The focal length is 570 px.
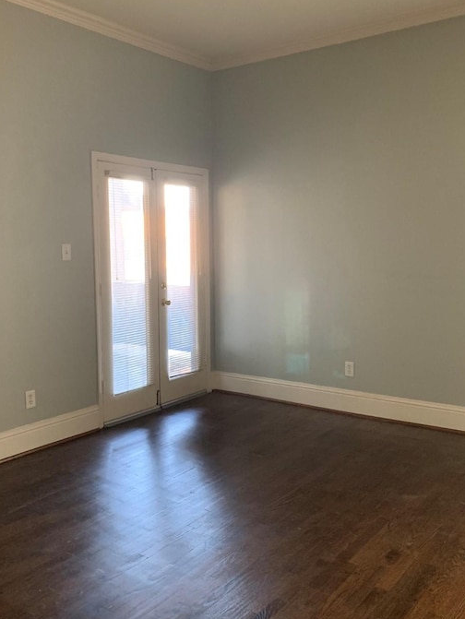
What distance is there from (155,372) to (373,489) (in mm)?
2119

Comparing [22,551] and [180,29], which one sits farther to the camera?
[180,29]

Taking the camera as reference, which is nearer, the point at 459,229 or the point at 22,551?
the point at 22,551

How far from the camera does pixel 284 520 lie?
290 centimetres

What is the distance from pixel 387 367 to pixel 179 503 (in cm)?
206

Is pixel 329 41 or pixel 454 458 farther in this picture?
pixel 329 41

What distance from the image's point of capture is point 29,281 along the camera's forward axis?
378cm

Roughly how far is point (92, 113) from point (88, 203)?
2.17 ft

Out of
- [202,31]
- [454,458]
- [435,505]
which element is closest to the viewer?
[435,505]

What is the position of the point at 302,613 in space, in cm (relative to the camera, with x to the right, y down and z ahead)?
(26, 115, 220)

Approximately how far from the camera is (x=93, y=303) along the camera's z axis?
4205 mm

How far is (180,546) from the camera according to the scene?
2.68 meters

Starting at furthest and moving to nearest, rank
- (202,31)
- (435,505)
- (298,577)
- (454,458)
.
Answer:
(202,31) → (454,458) → (435,505) → (298,577)

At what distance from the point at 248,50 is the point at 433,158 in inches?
73.0

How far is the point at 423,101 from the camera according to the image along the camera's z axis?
4.06 meters

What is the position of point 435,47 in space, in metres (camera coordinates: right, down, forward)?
(1.45, -1.87, 3.98)

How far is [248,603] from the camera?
2.26 meters

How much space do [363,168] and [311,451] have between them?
85.6 inches

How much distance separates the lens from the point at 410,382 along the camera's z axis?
4.32m

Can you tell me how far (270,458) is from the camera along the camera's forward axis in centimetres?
371

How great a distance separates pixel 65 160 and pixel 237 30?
1676mm

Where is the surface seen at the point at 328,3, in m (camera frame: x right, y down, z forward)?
(0.66, -2.10, 3.81)

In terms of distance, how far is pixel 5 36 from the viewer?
3530mm
